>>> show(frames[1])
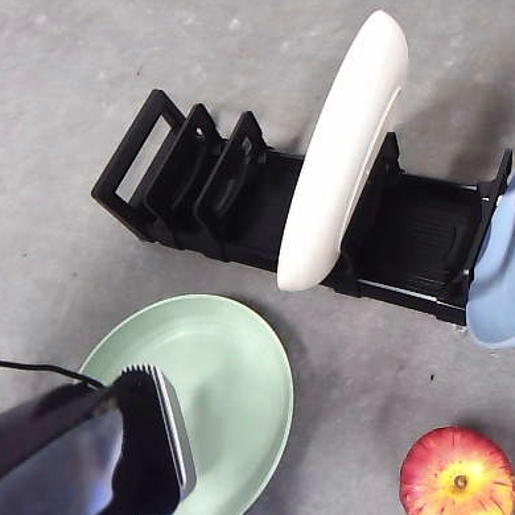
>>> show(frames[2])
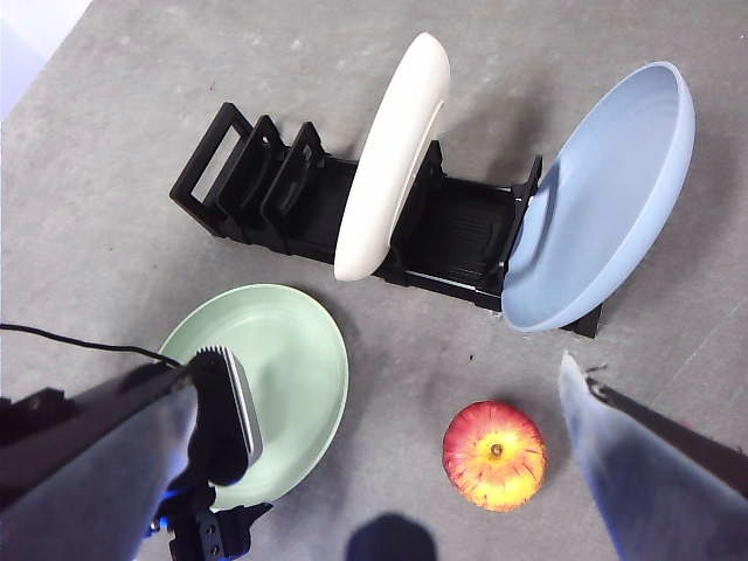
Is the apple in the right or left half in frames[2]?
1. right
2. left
1
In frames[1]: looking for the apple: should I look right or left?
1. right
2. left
1
